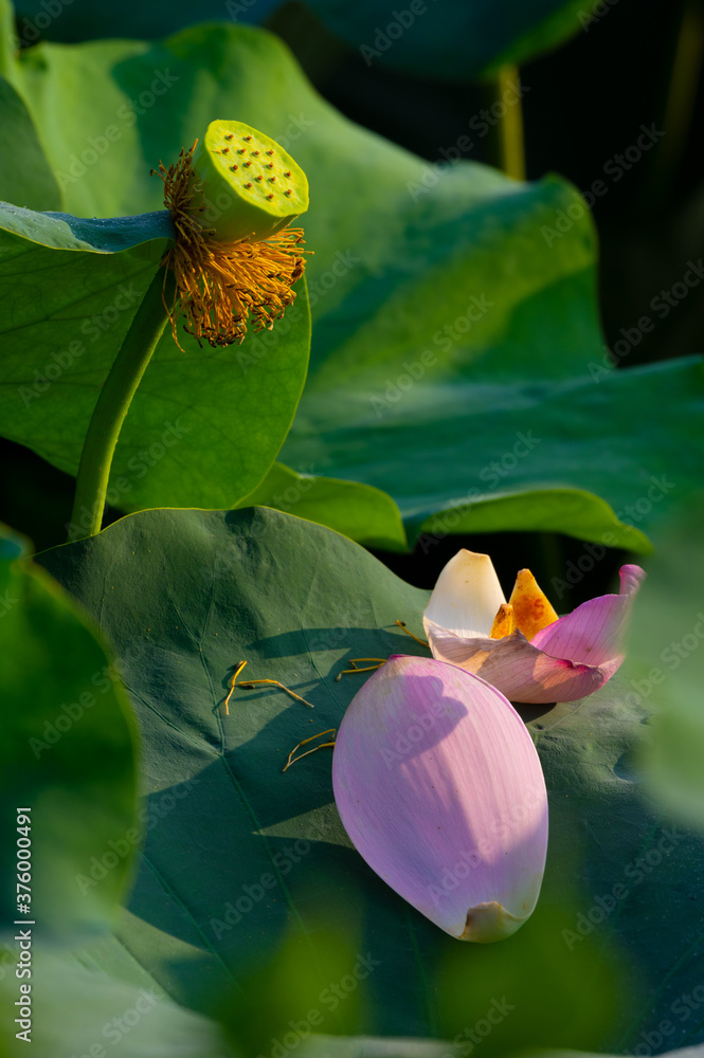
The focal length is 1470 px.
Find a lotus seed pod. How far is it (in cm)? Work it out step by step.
Position in the image: (246, 183)
Opposite edges: (208, 126), (277, 231)
Size in the image = sqrt((277 - 208)^2 + (231 - 126)^2) = 126 px
Actual size ≈ 4.1 cm
Depth = focal length * actual size / size in the image = 1470 * 4.1 / 126 = 47.8 cm
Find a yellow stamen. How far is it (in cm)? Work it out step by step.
Position in the image: (224, 270)
Opposite edges: (159, 164), (263, 327)
Size in the image = sqrt((263 - 159)^2 + (327 - 164)^2) = 193 px
Actual size ≈ 6.7 cm
Depth = focal length * actual size / size in the image = 1470 * 6.7 / 193 = 51.0 cm
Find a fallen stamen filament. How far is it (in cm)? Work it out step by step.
Position in the image: (278, 685)
Opposite edges: (240, 683), (314, 707)
Size in the image = sqrt((314 - 240)^2 + (707 - 683)^2) = 78 px
Actual size ≈ 2.8 cm
Depth = focal length * actual size / size in the image = 1470 * 2.8 / 78 = 52.8 cm
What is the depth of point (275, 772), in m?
0.508
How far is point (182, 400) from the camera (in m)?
0.592
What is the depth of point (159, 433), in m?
0.598
